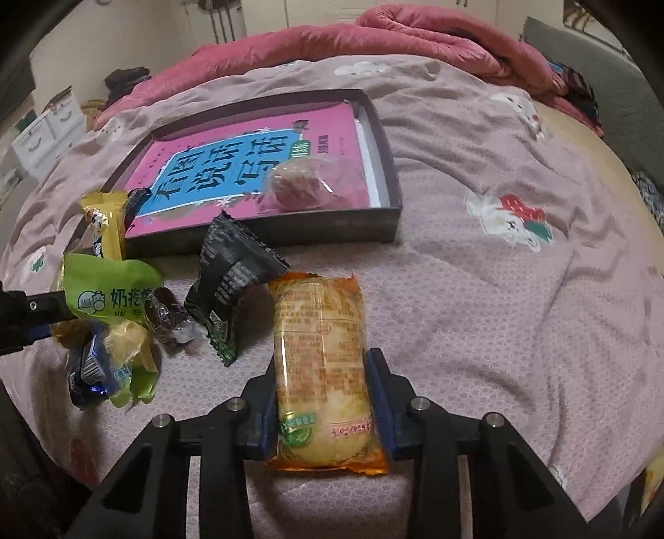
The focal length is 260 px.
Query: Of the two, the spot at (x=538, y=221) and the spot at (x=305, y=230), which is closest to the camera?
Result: the spot at (x=305, y=230)
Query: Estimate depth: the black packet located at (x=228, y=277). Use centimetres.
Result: about 11.2 cm
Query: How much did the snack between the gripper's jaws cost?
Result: I can't tell its price from the photo.
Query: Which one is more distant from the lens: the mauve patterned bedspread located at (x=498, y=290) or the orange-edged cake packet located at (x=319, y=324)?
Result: the mauve patterned bedspread
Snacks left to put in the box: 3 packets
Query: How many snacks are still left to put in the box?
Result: 3 packets
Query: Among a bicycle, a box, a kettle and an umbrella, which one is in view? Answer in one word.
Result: Box
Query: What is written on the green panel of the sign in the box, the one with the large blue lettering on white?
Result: The large panel is blue, with dark lettering.
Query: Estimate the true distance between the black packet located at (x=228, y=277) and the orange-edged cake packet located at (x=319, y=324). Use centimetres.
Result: about 4.8 cm
